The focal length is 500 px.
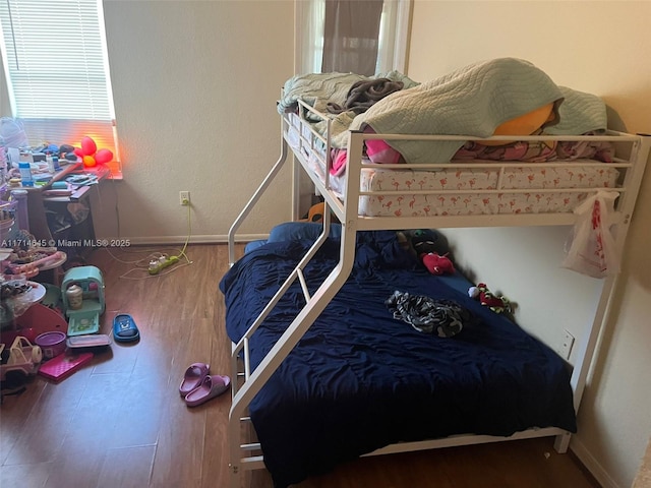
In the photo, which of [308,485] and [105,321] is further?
[105,321]

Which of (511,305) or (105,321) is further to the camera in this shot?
(105,321)

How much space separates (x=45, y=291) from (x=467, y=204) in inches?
81.0

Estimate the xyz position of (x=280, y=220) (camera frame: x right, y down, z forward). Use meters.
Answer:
(-0.36, -0.19, 3.93)

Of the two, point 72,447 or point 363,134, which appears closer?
point 363,134

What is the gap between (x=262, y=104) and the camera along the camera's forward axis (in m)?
3.61

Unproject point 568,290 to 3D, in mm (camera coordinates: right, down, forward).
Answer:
(926, 177, 1894)

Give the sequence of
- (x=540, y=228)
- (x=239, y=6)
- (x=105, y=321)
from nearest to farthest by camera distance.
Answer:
(x=540, y=228) < (x=105, y=321) < (x=239, y=6)

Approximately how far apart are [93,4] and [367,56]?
1870 millimetres

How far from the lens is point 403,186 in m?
1.43

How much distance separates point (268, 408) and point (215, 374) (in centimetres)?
76

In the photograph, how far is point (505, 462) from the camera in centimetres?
186

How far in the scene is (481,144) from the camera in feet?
5.08

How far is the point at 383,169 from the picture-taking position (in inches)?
56.6

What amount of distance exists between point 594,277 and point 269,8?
2773mm

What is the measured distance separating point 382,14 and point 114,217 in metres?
2.42

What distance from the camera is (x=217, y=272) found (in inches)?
132

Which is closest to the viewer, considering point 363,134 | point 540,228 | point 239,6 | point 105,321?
point 363,134

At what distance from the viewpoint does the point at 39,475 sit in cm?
172

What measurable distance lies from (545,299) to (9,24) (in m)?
3.65

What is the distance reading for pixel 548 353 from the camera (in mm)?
1948

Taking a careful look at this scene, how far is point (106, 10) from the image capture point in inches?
128

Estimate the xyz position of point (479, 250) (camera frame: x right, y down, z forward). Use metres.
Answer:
(0.79, 0.03, 2.55)
